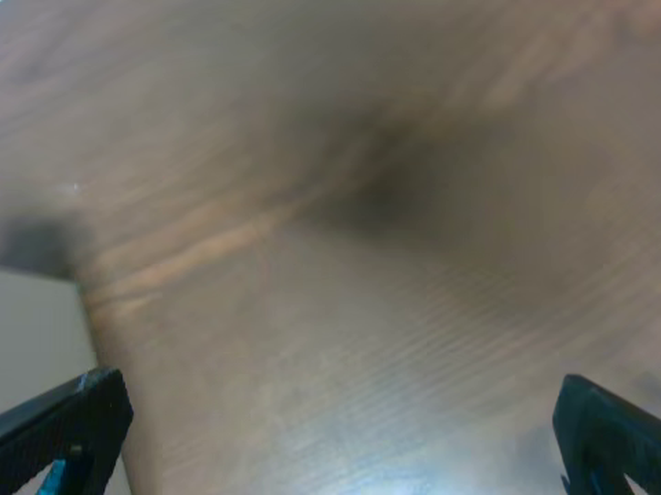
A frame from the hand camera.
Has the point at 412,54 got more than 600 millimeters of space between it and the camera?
No
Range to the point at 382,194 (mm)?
Maybe 302 millimeters.
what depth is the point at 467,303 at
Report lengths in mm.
Approximately 274 millimeters.
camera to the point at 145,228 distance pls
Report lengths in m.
The point at 145,228 sits about 0.334 meters away.
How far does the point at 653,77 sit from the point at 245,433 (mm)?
Close to 346 millimeters.
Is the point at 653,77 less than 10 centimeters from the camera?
No
